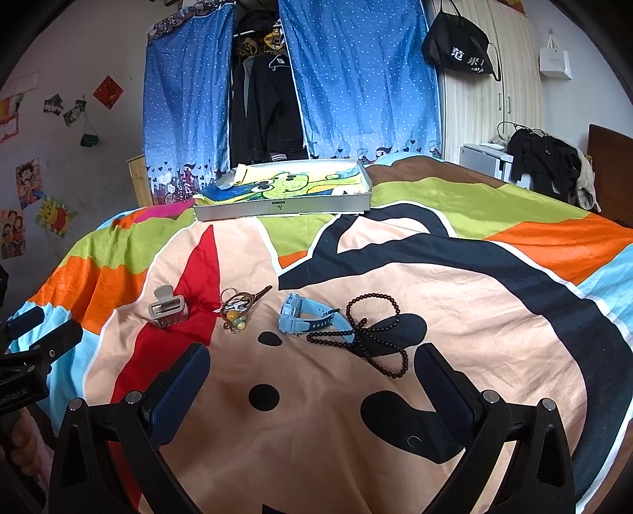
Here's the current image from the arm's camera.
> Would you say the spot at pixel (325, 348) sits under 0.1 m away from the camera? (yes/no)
no
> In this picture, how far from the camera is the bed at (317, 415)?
0.181 m or so.
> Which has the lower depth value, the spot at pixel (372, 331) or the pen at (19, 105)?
I can't answer that: there isn't a pen in the photo.
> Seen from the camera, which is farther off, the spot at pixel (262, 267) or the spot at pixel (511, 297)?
The more distant is the spot at pixel (262, 267).
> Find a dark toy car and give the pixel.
The camera can't see the dark toy car from here.
